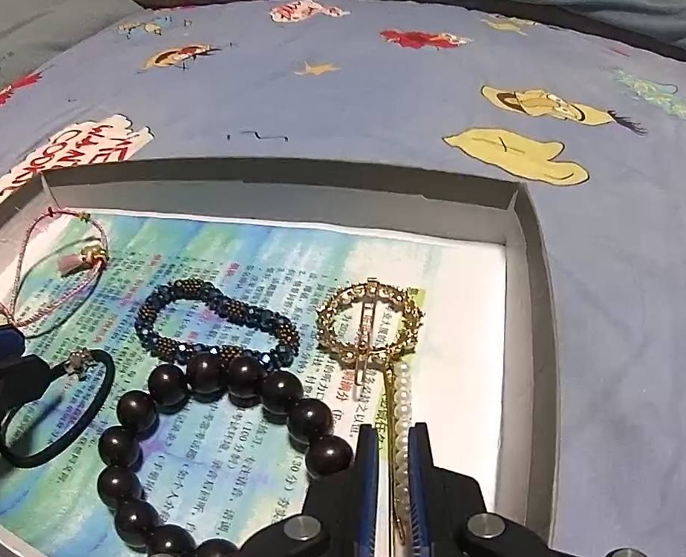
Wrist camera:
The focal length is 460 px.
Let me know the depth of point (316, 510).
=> 8.0 cm from the camera.
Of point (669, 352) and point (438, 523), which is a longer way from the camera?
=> Point (669, 352) is the farther one.
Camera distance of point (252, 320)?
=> I'd estimate 17.5 cm.
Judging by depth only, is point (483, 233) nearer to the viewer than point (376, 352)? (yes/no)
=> no
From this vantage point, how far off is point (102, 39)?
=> Roughly 70.1 cm from the viewpoint.
